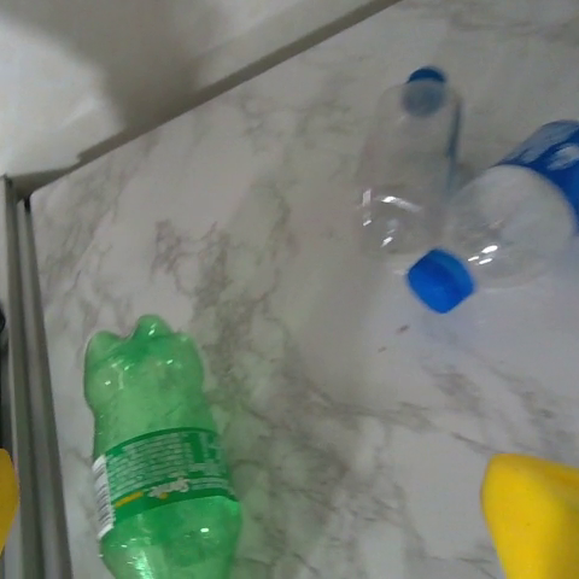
> If the end effector should aim straight at the green bottle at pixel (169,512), what in-plane move is needed?
I'd say 3.1 centimeters left and 8.3 centimeters down.
> Camera-to-green bottle range?
18.5 centimeters, roughly.
